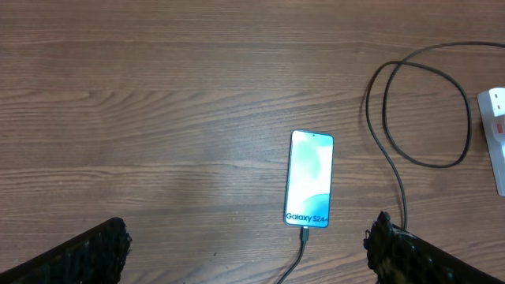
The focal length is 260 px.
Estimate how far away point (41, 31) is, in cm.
42.0
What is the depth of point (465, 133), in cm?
49.5
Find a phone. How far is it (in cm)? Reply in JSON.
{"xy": [311, 155], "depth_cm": 44.0}
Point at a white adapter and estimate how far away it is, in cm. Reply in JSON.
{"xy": [491, 98], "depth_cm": 48.6}
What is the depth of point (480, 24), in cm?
54.1
